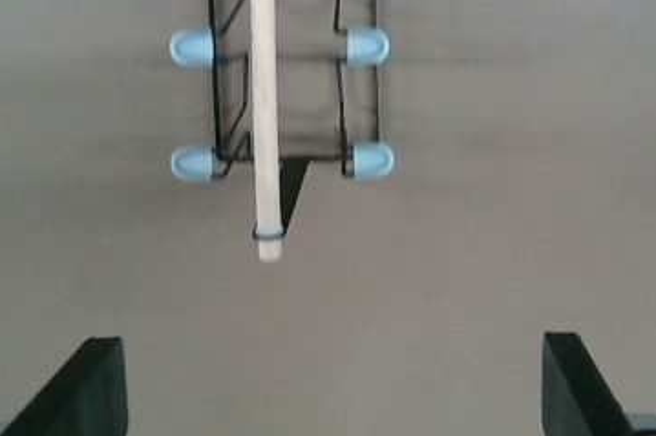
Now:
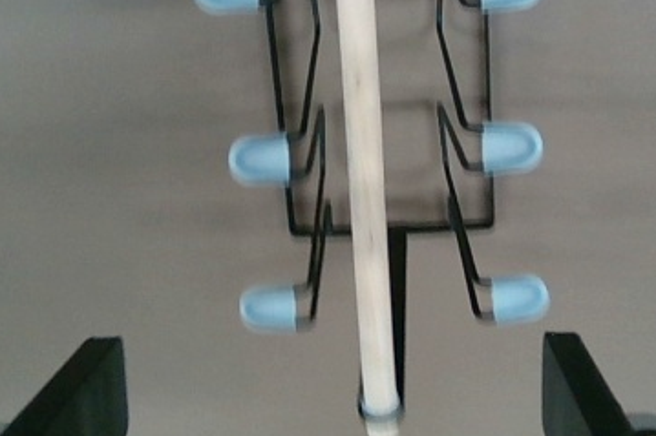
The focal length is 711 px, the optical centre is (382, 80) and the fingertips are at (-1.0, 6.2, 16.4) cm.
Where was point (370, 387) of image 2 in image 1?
[261, 216]
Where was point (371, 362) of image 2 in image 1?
[262, 195]
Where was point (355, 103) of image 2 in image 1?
[256, 1]
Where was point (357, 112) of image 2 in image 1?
[259, 4]
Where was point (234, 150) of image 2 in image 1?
[174, 40]
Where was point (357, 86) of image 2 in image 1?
out of view
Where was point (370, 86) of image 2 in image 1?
out of view
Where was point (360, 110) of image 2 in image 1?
[260, 4]
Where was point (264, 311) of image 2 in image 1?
[188, 166]
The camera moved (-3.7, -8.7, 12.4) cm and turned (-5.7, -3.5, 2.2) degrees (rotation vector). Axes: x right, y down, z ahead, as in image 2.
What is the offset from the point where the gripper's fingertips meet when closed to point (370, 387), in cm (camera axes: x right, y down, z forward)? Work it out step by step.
Match in image 1: (261, 216)
Lens distortion: small
Without the rotation = (261, 216) rotated by (5.7, 3.5, -2.2) degrees = (311, 147)
Shift in y = 147 - 387 = -240 px
Pixels from centre = 147 - 80 = 67 px
Depth = (focal length · move down - pixels from centre · move ahead) / shift = (711 · (-8.7) - 67 · 12.4) / (-240) = (-6185.7 - 830.8) / (-240) = -7016.5 / (-240) = 29.2 cm
Right of the camera = (x - centre x) · depth / focal length = (370 - 382) · 29.2 / 711 = -0.5 cm
Down from the camera = (y - centre y) · depth / focal length = (387 - 80) · 29.2 / 711 = 12.6 cm
Offset = (right, down, depth) - fingertips = (-0.5, 12.6, 29.2) - (-1.0, 6.2, 16.4) = (0.5, 6.4, 12.8) cm
Between the fingers? no
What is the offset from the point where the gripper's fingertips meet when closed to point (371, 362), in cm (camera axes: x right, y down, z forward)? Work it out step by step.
Match in image 1: (262, 195)
Lens distortion: small
Without the rotation = (262, 195) rotated by (5.7, 3.5, -2.2) degrees = (310, 126)
Shift in y = 126 - 362 = -236 px
Pixels from centre = 126 - 80 = 46 px
Depth = (focal length · move down - pixels from centre · move ahead) / shift = (711 · (-8.7) - 46 · 12.4) / (-236) = (-6185.7 - 570.4) / (-236) = -6756.1 / (-236) = 28.6 cm
Right of the camera = (x - centre x) · depth / focal length = (371 - 382) · 28.6 / 711 = -0.4 cm
Down from the camera = (y - centre y) · depth / focal length = (362 - 80) · 28.6 / 711 = 11.3 cm
Offset = (right, down, depth) - fingertips = (-0.4, 11.3, 28.6) - (-1.0, 6.2, 16.4) = (0.6, 5.1, 12.2) cm
Between the fingers? no
